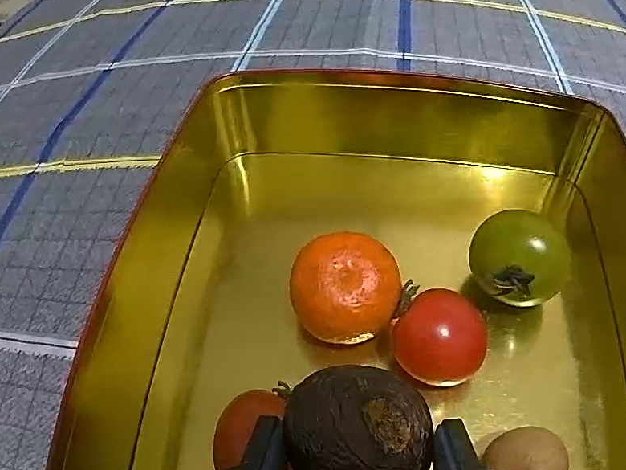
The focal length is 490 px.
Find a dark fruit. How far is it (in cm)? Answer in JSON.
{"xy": [357, 427], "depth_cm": 10.7}
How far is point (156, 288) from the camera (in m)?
0.17
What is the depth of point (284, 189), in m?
0.22
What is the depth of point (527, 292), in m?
0.16
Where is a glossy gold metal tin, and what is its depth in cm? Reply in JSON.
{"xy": [273, 162], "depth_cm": 22.4}
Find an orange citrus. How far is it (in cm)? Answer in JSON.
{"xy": [344, 282], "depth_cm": 15.6}
